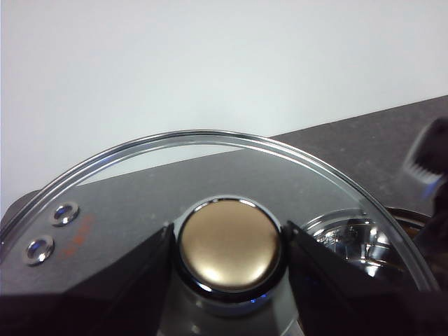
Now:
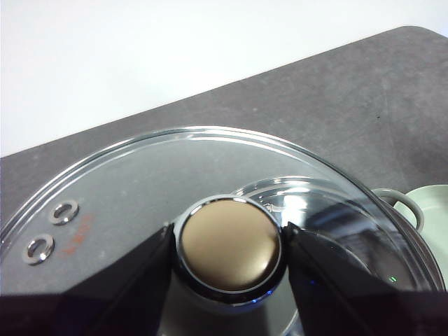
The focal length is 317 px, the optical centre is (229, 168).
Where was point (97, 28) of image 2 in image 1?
[215, 74]
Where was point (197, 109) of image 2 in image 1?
hidden
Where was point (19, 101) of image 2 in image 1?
[148, 127]
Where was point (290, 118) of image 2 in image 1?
[378, 161]
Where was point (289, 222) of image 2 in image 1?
moved
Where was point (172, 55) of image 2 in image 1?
[271, 98]
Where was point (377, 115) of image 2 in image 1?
out of view
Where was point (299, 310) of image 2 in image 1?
on the gripper
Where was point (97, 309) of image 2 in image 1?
on the gripper
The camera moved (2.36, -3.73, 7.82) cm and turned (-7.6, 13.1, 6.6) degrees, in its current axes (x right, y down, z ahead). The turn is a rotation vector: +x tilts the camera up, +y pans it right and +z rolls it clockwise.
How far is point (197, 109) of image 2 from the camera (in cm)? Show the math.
In image 1: hidden, so can't triangulate
Estimated depth ≈ 76.8 cm
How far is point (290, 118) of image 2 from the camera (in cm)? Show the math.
In image 1: (378, 161)
Lens distortion: small
With the camera's turn undone = (378, 161) rotated by (7.6, -13.1, -6.6) degrees = (294, 108)
Parallax in y = 108 - 118 = -10 px
Pixels from centre = 108 - 168 = -60 px
Depth = (focal length · move down - pixels from centre · move ahead) / parallax = (317 · (-3.73) - (-60) · 7.82) / (-10) = (-1182.41 - (-469.2)) / (-10) = -713.21 / (-10) = 71.3 cm
